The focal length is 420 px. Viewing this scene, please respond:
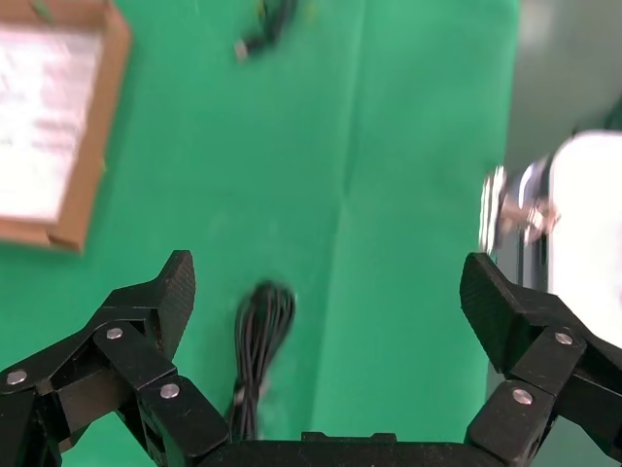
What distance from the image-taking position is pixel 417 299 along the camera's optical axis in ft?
1.288

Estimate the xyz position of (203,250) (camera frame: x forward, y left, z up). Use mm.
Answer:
(404, 103, -16)

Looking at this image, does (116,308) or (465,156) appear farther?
(465,156)

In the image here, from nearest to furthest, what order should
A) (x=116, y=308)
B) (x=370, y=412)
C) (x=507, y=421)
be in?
(x=507, y=421), (x=116, y=308), (x=370, y=412)

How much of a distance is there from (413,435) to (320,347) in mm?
110

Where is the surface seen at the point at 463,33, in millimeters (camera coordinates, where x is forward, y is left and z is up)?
(455, -163, 214)

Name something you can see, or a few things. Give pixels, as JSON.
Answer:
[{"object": "cable", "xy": [262, 341]}]

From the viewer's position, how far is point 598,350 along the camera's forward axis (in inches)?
4.06

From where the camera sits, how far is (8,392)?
86 millimetres

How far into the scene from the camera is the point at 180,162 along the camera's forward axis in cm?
42.4

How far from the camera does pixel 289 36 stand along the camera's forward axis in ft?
1.497

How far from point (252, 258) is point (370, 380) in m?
0.156

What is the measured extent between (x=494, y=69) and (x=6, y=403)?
487mm

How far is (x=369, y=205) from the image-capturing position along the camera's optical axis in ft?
1.355

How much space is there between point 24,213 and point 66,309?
10.6 centimetres

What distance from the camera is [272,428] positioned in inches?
14.50

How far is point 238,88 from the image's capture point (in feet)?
1.452
